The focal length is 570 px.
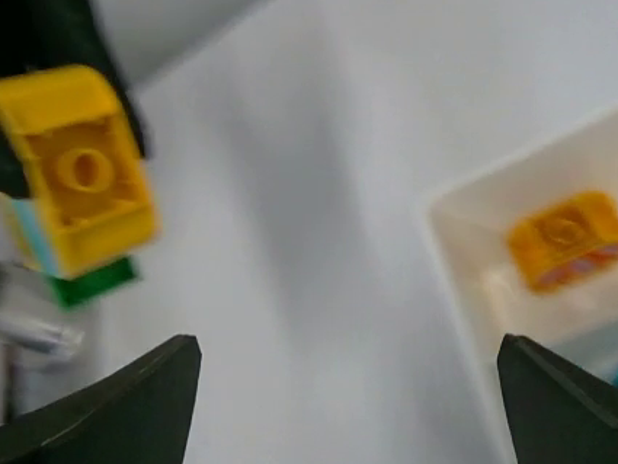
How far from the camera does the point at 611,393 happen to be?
0.095m

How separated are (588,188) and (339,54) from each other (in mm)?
282

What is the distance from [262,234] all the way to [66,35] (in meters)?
0.289

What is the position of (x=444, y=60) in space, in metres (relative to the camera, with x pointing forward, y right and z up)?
(0.450, 0.107, 0.135)

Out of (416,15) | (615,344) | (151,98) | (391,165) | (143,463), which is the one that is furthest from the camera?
(151,98)

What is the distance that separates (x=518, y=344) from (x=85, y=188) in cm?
13.2

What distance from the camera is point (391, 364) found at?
36.6 cm

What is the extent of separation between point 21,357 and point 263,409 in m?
0.279

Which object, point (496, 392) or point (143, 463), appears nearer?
point (143, 463)

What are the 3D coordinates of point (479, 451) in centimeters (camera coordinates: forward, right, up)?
(31.4, 9.8, -12.6)

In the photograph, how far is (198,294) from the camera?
48.4cm

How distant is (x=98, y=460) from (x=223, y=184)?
442 mm

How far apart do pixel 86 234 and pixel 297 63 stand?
0.400 metres

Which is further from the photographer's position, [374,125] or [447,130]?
[374,125]

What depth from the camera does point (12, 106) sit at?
173mm

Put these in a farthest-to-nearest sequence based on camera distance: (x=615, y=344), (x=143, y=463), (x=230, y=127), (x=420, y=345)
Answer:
(x=230, y=127) > (x=420, y=345) > (x=615, y=344) > (x=143, y=463)

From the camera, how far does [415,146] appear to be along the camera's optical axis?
1.410 ft

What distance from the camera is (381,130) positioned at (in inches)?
17.86

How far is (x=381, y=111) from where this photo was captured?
462mm

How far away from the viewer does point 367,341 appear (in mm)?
382

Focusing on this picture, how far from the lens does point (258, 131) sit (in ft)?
1.741

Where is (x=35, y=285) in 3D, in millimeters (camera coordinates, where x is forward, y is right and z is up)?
(516, -237, -48)
